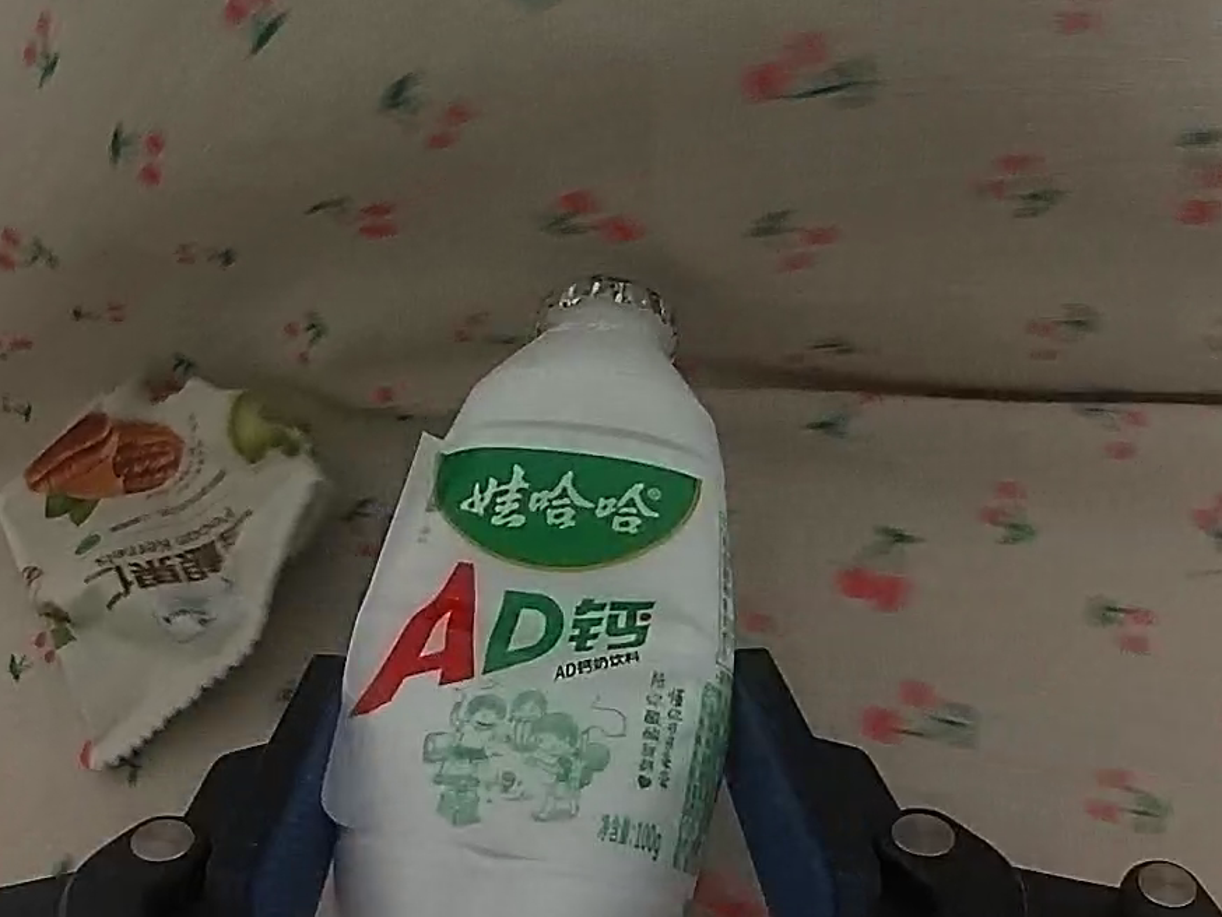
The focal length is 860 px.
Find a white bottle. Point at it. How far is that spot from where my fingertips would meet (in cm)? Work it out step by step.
Where the fingertips would meet: at (551, 693), depth ≈ 12.9 cm
White bottle: at (525, 768), depth ≈ 9.2 cm
Forward = object depth - fingertip depth = 9.2 - 12.9 = -3.7 cm
Right of the fingertips ≈ -0.3 cm
Down from the fingertips ≈ -0.2 cm
Distance = sqrt(forward^2 + right^2 + down^2) = sqrt((-3.7)^2 + (-0.3)^2 + (-0.2)^2) = 3.7 cm
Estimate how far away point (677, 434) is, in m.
0.12
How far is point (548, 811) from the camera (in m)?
0.09
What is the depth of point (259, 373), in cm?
18.5
